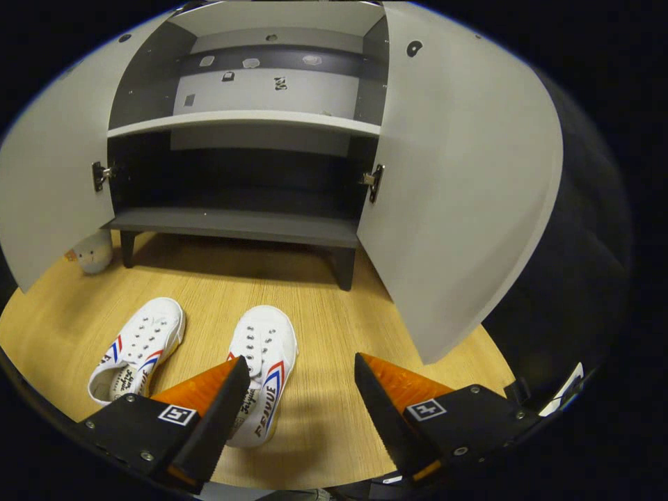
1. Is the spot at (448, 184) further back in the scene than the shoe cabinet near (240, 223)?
No
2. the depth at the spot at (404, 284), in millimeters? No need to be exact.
The spot at (404, 284) sits about 227 mm away.
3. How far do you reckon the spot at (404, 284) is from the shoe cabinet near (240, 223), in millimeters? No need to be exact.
About 263 mm, straight-line.
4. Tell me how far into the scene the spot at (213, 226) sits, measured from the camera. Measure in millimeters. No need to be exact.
Looks like 302 mm.
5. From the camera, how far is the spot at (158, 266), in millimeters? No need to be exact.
349 mm, roughly.
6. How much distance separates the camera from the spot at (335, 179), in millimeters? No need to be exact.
The camera is 610 mm from the spot at (335, 179).
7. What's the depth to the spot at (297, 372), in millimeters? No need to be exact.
Its depth is about 245 mm.
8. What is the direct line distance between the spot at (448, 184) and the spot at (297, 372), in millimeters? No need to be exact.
I get 292 mm.
